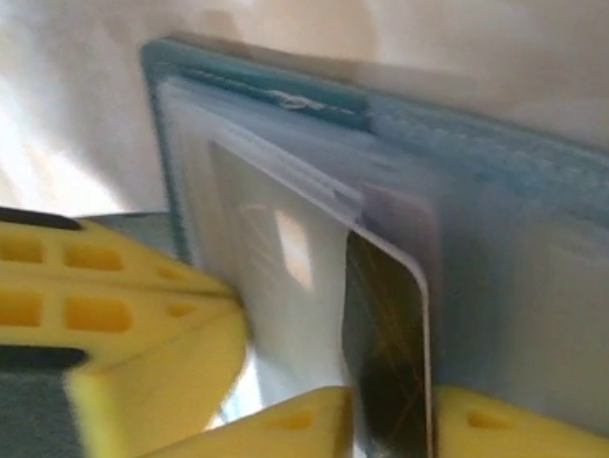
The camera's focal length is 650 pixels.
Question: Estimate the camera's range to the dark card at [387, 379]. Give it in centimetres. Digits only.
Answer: 9.1

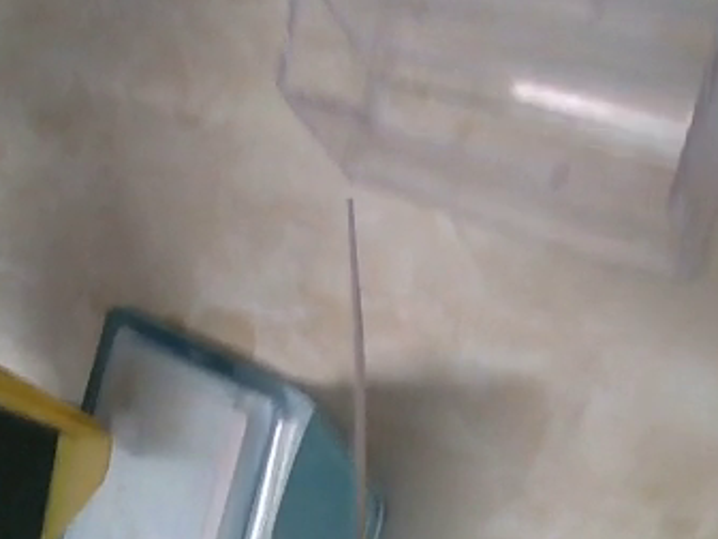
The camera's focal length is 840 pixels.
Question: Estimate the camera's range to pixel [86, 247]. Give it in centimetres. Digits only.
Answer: 31.0

